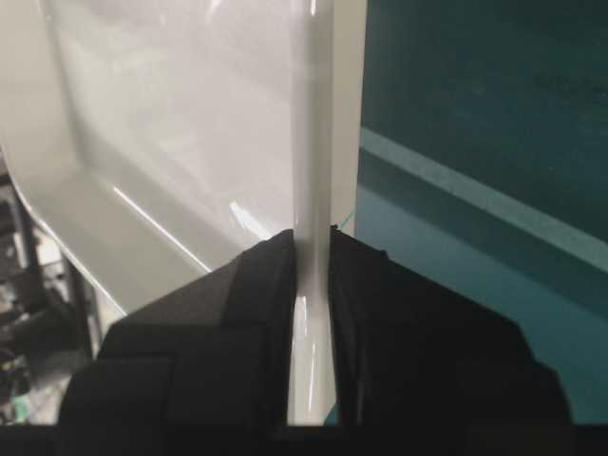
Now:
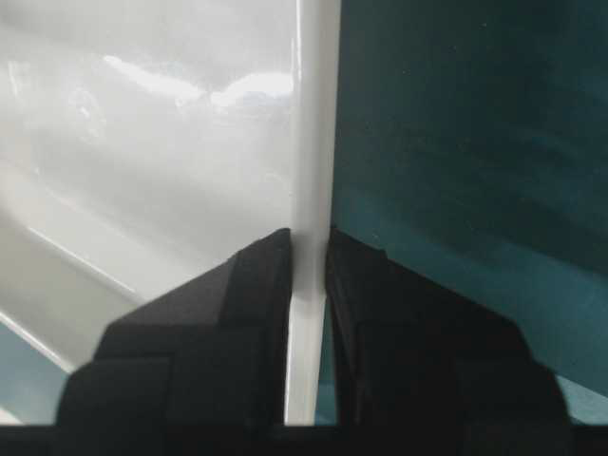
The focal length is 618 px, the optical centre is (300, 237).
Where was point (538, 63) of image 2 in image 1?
out of view
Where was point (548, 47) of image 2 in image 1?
out of view
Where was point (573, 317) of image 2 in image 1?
out of view
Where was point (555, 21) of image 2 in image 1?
out of view
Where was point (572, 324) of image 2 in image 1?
out of view
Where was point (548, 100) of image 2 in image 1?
out of view
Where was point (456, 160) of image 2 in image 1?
out of view
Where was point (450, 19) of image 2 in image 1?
out of view
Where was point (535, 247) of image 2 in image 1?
out of view
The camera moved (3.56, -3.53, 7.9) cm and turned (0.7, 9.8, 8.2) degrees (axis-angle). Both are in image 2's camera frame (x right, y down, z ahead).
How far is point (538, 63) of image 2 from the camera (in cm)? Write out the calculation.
Match in image 1: out of view, so can't triangulate
Depth ≈ 13.2 cm
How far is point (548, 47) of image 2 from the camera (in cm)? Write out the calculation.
Match in image 1: out of view, so can't triangulate
Depth ≈ 12.9 cm
